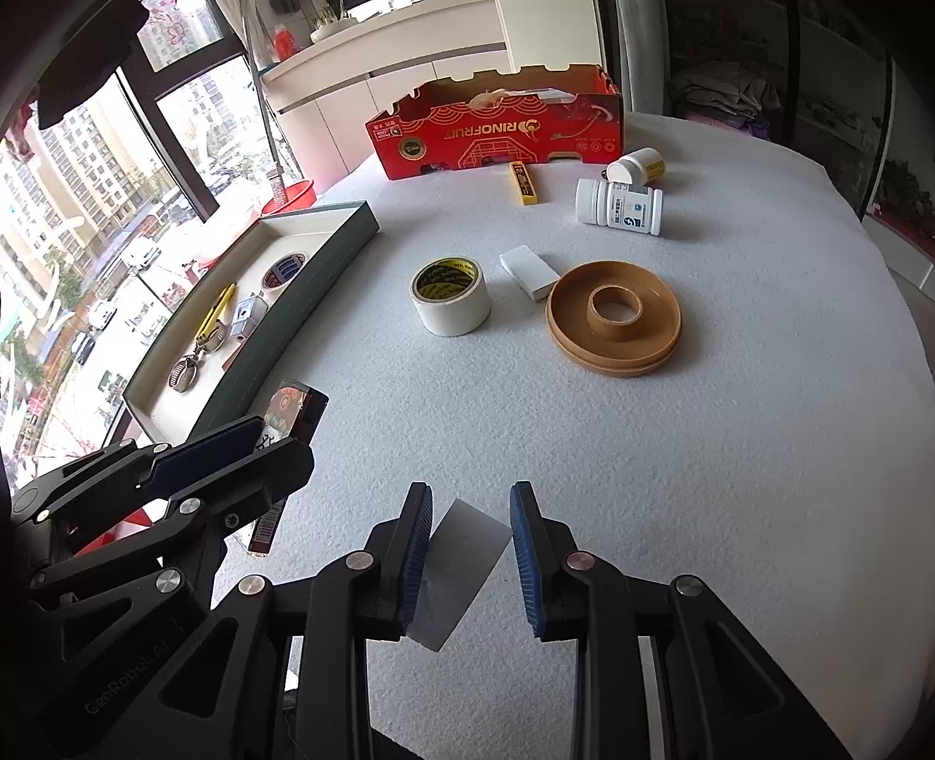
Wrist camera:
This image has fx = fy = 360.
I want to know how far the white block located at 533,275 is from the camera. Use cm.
22.6 cm
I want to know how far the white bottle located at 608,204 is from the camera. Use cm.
23.0 cm
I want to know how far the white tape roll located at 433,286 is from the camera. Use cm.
23.7 cm
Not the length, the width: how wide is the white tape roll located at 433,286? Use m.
0.044 m
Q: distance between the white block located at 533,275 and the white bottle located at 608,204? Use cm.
9.1 cm
